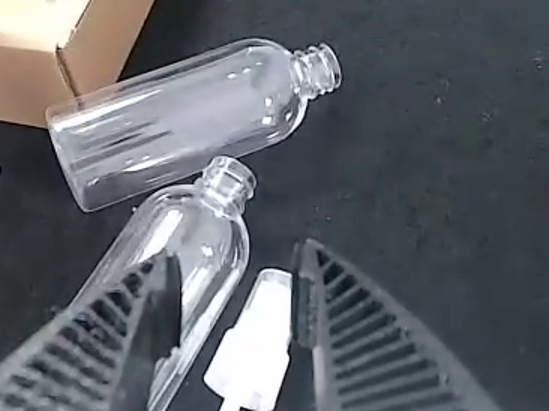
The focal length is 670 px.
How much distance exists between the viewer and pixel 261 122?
24.7 centimetres

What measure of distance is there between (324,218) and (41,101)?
0.117m

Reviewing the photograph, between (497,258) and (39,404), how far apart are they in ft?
0.597

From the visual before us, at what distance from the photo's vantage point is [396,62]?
282mm

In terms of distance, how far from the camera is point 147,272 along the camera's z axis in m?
0.128

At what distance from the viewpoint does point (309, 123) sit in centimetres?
26.9

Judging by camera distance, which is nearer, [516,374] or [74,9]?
[516,374]

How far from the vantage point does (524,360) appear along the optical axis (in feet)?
0.730

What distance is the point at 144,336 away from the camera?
115mm

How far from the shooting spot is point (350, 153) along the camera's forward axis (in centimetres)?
26.2

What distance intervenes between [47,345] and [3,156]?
182mm

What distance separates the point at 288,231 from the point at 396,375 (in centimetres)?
14.8

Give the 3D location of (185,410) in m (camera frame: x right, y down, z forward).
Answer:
(-0.028, 0.065, 0.219)

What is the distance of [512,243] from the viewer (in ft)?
0.793

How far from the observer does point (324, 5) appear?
30.0 centimetres

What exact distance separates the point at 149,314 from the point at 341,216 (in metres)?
0.140

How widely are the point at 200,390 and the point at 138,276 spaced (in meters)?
0.106

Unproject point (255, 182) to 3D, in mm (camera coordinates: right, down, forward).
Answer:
(-7, -9, 256)

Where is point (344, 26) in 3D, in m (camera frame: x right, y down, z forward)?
(0.031, -0.079, 0.294)
